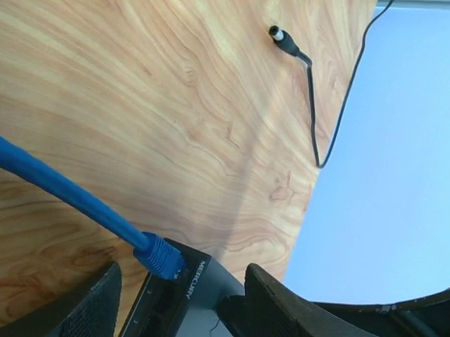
Does the black plug appear on the right-hand side relative to the gripper? (yes/no) yes
would 10 in of forward travel leave the gripper short of the black plug
(yes/no) no
